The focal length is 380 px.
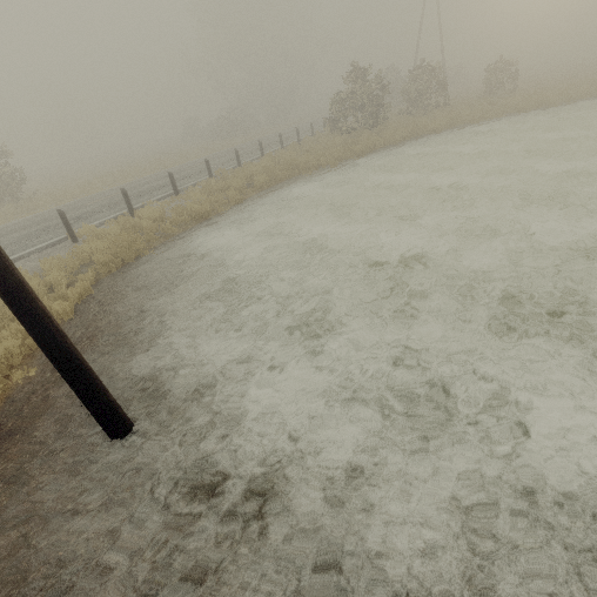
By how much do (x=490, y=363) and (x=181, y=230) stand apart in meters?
9.91

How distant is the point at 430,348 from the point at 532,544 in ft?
8.13

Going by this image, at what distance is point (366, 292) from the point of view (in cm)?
647

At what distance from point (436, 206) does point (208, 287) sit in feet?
20.7

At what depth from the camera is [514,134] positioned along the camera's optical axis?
17.0 metres

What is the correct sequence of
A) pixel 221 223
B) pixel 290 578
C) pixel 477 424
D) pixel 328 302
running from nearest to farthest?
1. pixel 290 578
2. pixel 477 424
3. pixel 328 302
4. pixel 221 223

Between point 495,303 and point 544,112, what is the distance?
2058 centimetres

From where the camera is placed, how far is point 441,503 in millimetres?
3014

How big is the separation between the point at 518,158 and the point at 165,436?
14285mm

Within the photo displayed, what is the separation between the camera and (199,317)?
6.57 metres

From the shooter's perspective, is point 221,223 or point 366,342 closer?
point 366,342

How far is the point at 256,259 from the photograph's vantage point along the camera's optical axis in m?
8.70

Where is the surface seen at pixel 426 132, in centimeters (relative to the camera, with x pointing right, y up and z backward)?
(696, 905, -2111)

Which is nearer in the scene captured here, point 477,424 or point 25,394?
point 477,424

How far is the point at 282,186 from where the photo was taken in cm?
1541

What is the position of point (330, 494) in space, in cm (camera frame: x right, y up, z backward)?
(28, -173, -323)

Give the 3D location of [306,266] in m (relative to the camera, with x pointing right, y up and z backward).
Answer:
(0.15, 0.66, -7.89)

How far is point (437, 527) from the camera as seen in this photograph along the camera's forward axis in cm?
286

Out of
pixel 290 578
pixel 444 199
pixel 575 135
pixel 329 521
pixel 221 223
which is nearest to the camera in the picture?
pixel 290 578

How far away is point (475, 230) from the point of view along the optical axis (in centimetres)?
812
